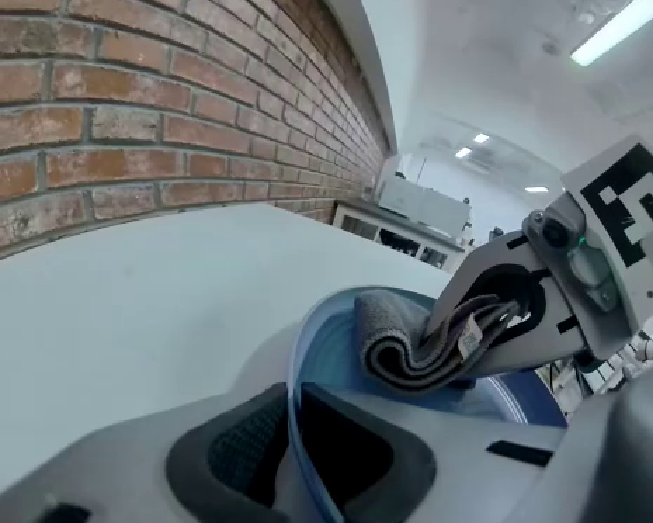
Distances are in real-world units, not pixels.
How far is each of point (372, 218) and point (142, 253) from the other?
122.5cm

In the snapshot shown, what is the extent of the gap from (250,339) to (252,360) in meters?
0.021

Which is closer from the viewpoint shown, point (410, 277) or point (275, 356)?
point (275, 356)

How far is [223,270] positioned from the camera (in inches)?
9.07

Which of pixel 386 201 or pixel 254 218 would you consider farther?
pixel 386 201

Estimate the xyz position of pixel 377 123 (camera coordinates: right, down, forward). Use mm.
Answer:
(431, -1115, 1592)

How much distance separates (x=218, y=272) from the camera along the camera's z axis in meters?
0.224

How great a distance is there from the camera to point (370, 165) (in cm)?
192.6

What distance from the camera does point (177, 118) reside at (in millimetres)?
281

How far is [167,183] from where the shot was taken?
1.030 feet

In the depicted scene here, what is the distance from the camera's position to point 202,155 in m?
0.365

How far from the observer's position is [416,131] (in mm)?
2688

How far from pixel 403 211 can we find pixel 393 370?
1.485 metres

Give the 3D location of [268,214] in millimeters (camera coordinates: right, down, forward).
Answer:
(-140, -119, 511)

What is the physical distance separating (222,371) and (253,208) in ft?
1.543

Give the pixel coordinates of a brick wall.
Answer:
[54, 107]

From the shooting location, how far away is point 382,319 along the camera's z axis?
0.449 feet

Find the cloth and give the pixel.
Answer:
(413, 343)

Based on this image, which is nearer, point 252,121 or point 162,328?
point 162,328
